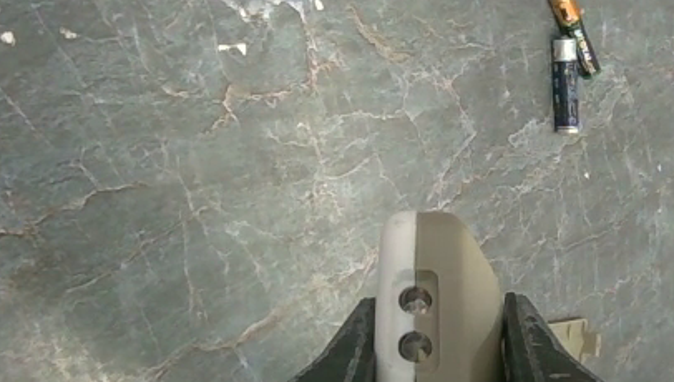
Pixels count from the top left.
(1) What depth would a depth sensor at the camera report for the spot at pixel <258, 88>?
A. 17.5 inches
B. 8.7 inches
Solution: B
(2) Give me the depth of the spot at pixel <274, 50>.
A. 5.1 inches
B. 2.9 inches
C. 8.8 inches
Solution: C
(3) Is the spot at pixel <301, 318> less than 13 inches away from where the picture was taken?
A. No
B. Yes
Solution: B
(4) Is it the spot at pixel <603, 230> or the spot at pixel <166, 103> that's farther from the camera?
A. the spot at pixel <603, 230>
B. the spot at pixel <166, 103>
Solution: A
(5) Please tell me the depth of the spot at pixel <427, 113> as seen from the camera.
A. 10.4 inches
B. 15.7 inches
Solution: A
